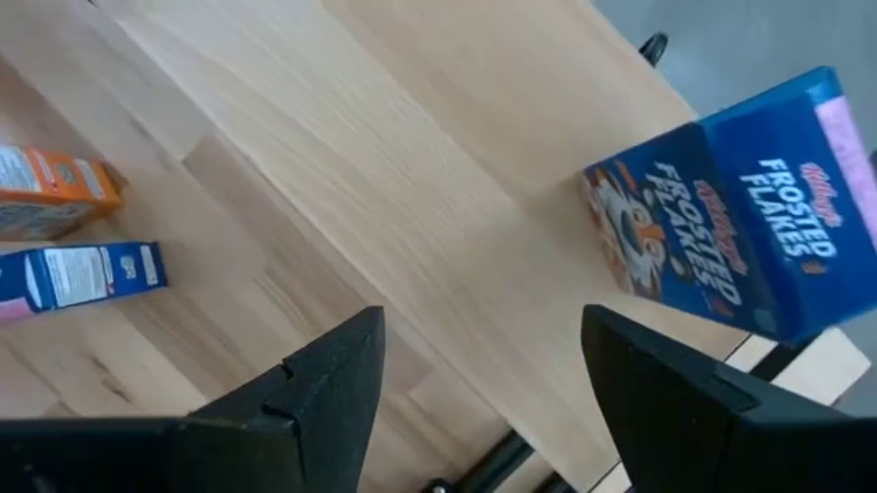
Judging by depth from the camera, is the orange box seen at column 59, row 192 closer or farther than the blue cereal box seen at column 732, row 206? Answer: Farther.
Say right or left: which way should the orange box seen at column 59, row 192 move to be centred horizontally in this photo? Answer: Right.
With the gripper camera fixed, should the blue cereal box seen at column 732, row 206 be shifted right or left to centre it horizontally? Answer: Left.
